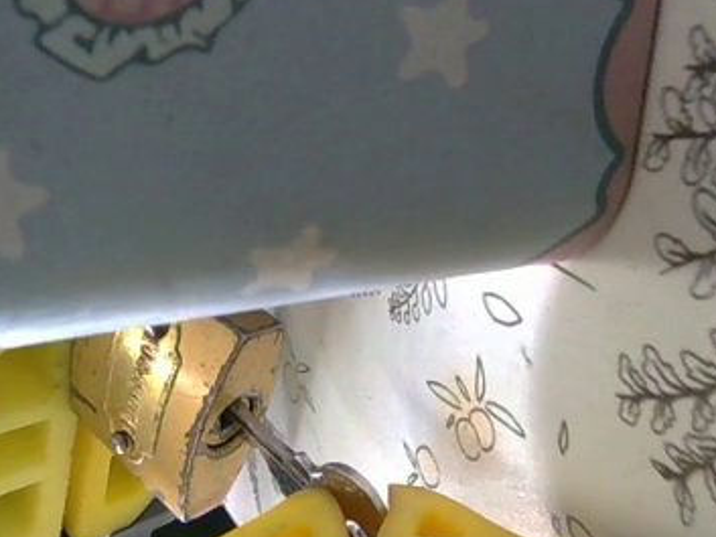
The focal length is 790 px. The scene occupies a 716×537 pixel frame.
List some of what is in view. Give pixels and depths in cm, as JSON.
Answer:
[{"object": "brass padlock", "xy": [177, 402], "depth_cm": 9.9}, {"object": "key", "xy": [335, 481], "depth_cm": 9.1}]

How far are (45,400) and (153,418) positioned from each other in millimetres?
19

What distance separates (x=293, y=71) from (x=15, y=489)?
8.6 centimetres

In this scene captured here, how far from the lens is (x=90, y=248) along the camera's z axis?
4.9 centimetres

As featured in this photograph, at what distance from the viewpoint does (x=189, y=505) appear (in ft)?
0.34

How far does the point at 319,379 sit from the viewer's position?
0.14 meters

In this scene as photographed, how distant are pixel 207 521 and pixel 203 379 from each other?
0.250 feet

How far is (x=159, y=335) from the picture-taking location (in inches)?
3.93

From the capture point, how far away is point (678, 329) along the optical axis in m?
0.06

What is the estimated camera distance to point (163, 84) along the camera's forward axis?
0.160 ft

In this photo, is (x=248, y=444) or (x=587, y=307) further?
(x=248, y=444)

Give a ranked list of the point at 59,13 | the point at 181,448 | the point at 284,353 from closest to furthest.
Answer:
1. the point at 59,13
2. the point at 181,448
3. the point at 284,353

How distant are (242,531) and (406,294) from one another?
0.122 ft

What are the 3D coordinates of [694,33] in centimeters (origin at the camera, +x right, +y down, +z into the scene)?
(2.4, -1.7, 5.7)

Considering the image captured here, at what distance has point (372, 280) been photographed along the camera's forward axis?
6.0 cm

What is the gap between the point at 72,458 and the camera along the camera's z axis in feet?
0.39

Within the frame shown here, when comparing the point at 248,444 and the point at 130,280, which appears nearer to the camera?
the point at 130,280

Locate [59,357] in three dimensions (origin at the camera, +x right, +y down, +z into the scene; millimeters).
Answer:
(-42, 12, 110)
